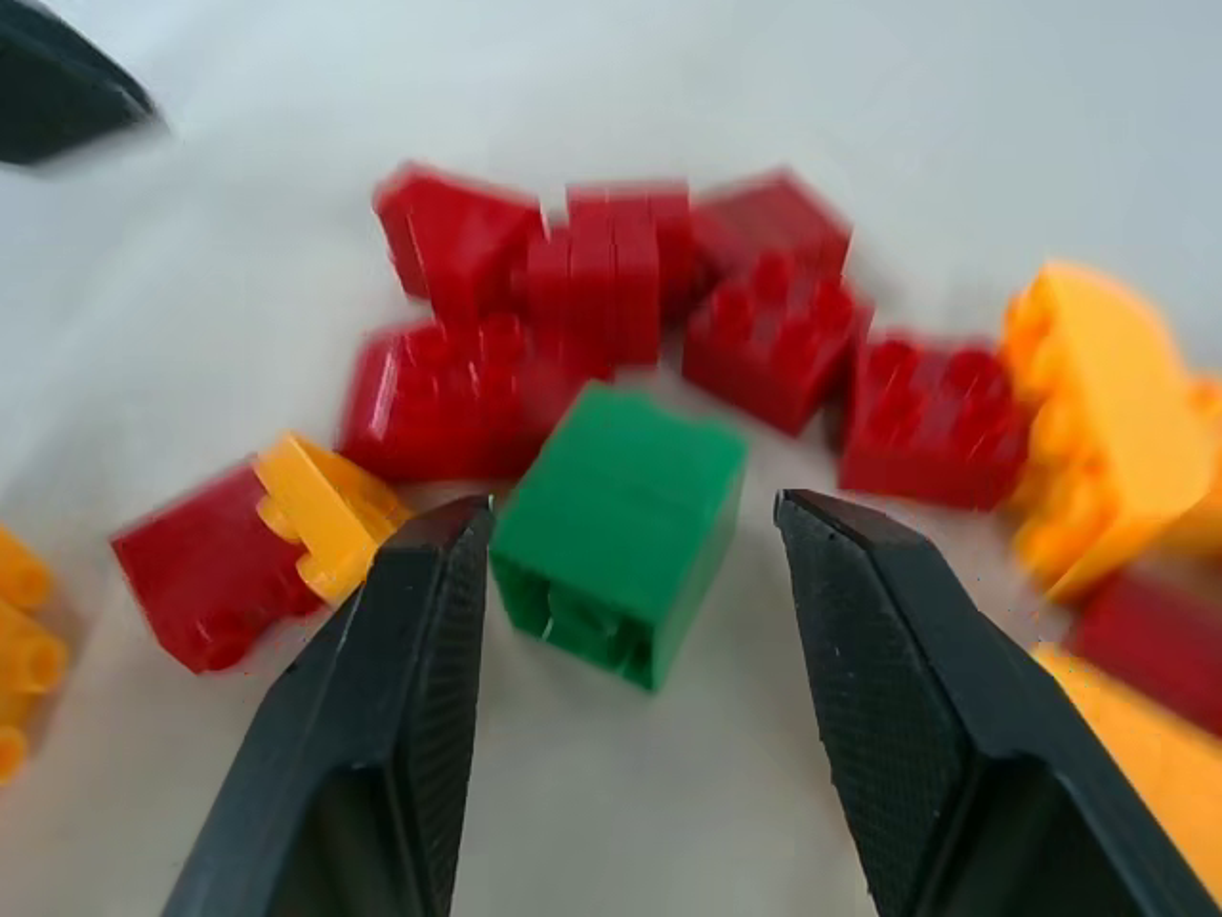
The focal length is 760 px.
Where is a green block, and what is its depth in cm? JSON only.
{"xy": [621, 528], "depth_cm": 11.4}
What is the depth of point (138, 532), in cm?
13.4
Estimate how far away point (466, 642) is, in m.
0.08
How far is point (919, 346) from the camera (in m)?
0.15
